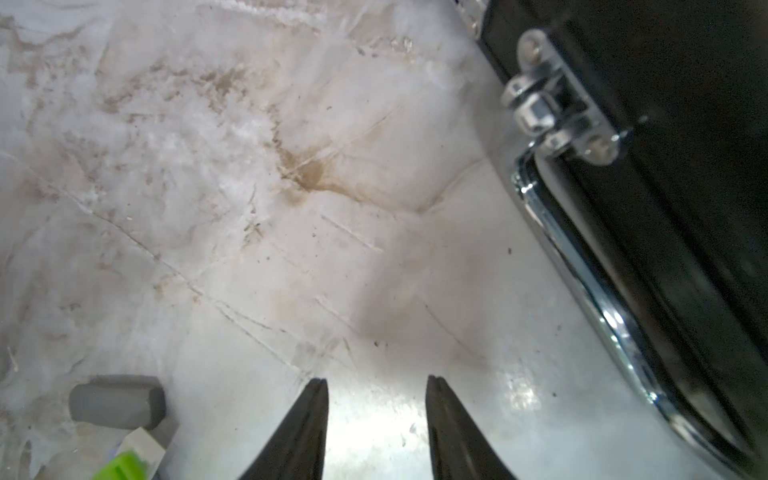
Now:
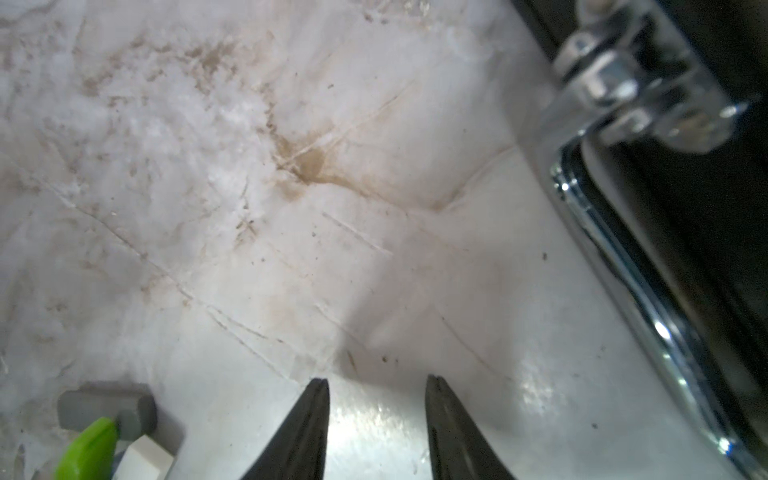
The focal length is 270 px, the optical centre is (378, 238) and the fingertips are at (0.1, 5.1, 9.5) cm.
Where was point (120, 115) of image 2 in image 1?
[138, 130]
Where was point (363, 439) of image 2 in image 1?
[357, 415]
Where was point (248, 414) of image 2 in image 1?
[253, 399]
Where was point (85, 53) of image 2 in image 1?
[106, 74]
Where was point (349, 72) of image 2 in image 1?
[344, 96]
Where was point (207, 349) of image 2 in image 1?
[215, 341]
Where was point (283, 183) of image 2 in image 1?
[286, 190]
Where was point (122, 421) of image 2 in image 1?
[134, 411]
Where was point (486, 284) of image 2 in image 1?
[462, 275]
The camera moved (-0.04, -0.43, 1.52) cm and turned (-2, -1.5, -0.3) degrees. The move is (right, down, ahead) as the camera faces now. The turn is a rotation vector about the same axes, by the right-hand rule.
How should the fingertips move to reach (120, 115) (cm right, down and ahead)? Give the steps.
In image 1: (138, 130)
Lens distortion: small
With the camera's turn undone = (138, 130) rotated by (2, 1.5, 0.3) degrees = (148, 120)
Disparity in x = 148 - 120 = 28 px
Pixels from centre = 148 - 378 = -230 px
Depth = (focal length * move right - pixels from centre * move ahead) / disparity = (270 * (-0.04) - (-230) * 1.52) / 28 = (-10.8 - (-349.6)) / 28 = 338.8 / 28 = 12.1 cm
Right of the camera: about -11.6 cm
Down from the camera: about -5.2 cm
From the fingertips = (right, down, depth) - fingertips = (-11.6, -5.2, 12.1) - (0.1, 5.1, 9.5) = (-11.7, -10.3, 2.6) cm
Between the fingers? no
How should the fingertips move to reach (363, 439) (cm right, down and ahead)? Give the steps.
In image 1: (357, 415)
Lens distortion: small
With the camera's turn undone = (357, 415) rotated by (2, 1.5, 0.3) degrees = (364, 401)
Disparity in y = 401 - 439 = -38 px
Pixels from centre = 401 - 238 = 163 px
Depth = (focal length * move down - pixels from centre * move ahead) / disparity = (270 * (-0.43) - 163 * 1.52) / (-38) = (-116.1 - 247.76) / (-38) = -363.86 / (-38) = 9.6 cm
Right of the camera: about -0.5 cm
Down from the camera: about 6.6 cm
From the fingertips = (right, down, depth) - fingertips = (-0.5, 6.6, 9.6) - (0.1, 5.1, 9.5) = (-0.6, 1.5, 0.1) cm
Between the fingers? maybe
